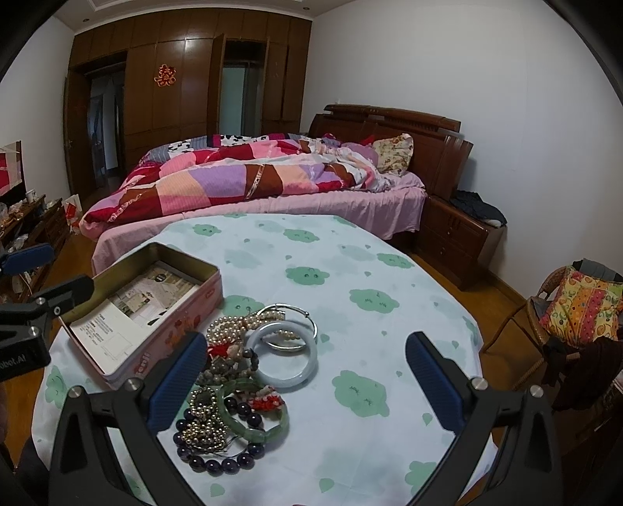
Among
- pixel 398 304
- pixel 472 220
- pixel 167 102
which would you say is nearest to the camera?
pixel 398 304

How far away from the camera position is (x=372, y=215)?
4.200ft

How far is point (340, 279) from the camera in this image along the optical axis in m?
0.361

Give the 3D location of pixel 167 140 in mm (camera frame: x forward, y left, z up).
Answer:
(2481, 1830, 1675)

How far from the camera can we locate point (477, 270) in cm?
129.4

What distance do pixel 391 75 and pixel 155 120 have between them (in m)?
2.848

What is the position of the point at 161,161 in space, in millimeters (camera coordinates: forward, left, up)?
(1346, 1009, 733)

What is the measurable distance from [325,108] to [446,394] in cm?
313.0

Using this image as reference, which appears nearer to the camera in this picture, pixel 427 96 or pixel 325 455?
pixel 325 455

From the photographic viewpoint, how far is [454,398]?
0.190 ft

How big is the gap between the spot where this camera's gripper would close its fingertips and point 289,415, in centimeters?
11.6

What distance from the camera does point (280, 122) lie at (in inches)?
121.15

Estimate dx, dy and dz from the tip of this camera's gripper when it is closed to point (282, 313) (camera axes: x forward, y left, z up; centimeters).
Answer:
(13.9, 2.6, -1.8)

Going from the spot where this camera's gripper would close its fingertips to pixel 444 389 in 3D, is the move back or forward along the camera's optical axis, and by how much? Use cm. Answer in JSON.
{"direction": "back", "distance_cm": 6.4}

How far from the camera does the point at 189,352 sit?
3.37 inches

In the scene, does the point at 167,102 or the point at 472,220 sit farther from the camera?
the point at 167,102

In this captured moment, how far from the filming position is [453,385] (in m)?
0.062

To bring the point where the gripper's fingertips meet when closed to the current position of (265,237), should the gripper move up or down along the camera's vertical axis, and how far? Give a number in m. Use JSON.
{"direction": "up", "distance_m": 0.090}

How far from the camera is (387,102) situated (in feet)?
6.037

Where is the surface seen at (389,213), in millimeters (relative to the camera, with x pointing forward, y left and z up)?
(1345, -509, 315)

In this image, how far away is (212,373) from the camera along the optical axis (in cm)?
20.1

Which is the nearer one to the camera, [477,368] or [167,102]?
[477,368]

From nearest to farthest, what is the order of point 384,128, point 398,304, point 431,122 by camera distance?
1. point 398,304
2. point 431,122
3. point 384,128

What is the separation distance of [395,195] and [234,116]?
3.354 m

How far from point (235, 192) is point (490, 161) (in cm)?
170.3

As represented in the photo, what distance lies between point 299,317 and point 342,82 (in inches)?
120.24

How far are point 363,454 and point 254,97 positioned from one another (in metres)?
3.885
